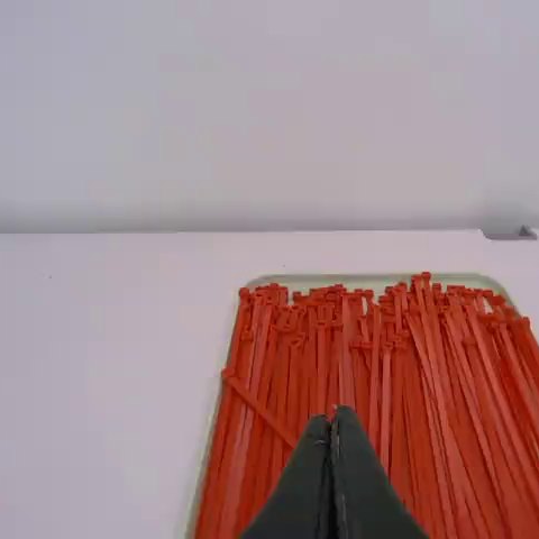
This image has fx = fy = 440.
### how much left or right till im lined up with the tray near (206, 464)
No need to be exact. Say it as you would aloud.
eight centimetres left

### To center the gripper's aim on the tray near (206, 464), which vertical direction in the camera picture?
down

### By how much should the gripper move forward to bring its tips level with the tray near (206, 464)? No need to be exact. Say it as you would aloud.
thirteen centimetres

